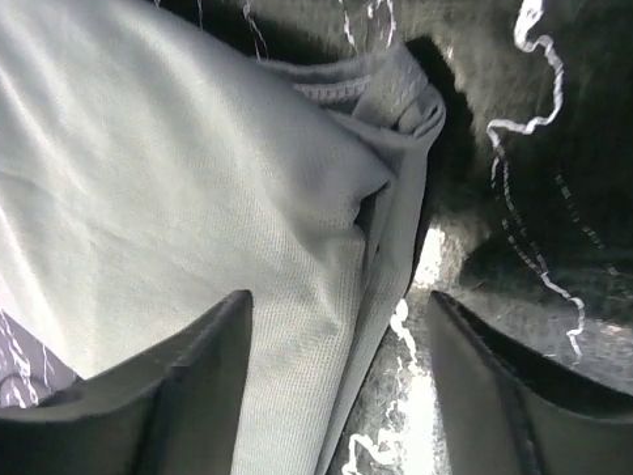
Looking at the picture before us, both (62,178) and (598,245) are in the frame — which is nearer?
(598,245)

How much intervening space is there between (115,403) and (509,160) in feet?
0.349

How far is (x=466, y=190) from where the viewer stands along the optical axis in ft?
0.462

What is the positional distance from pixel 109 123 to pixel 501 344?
0.150m

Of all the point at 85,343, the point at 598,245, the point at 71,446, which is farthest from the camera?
the point at 85,343

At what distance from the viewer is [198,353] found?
0.320 feet

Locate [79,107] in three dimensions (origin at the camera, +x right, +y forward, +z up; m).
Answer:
(-0.084, 0.186, 0.046)

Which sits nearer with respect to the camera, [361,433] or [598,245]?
[598,245]

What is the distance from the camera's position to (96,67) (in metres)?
0.173

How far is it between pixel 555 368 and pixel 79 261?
19.6 centimetres

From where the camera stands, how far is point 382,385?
19.2 centimetres

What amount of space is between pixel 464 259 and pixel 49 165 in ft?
0.540

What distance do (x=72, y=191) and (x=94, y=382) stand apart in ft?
0.462

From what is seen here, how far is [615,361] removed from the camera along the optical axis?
0.135 metres

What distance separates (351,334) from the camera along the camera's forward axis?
0.163 m

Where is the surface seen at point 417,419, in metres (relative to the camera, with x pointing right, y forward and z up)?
(0.038, 0.189, -0.068)

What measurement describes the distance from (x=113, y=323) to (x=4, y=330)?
25.3 centimetres

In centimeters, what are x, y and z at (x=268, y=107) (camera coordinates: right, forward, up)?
(-1.3, 14.2, 3.6)

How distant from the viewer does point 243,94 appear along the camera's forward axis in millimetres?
144

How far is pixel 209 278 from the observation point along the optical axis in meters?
0.190

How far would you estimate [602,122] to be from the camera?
11.4cm

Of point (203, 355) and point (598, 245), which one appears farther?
point (598, 245)

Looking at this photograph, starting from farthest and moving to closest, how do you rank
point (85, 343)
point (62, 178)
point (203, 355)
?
point (85, 343)
point (62, 178)
point (203, 355)
